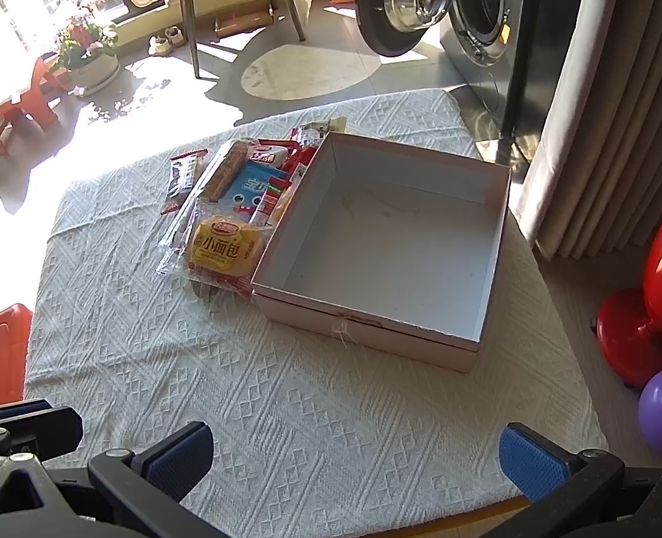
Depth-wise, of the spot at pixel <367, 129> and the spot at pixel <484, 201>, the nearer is the spot at pixel <484, 201>.
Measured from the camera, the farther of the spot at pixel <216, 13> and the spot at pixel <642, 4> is the spot at pixel <216, 13>.
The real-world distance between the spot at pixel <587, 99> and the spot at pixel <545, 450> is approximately 71.4cm.
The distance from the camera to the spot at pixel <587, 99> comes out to 60.9cm.
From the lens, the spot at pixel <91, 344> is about 45.4cm away.
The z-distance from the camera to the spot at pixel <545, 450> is 9.8cm.
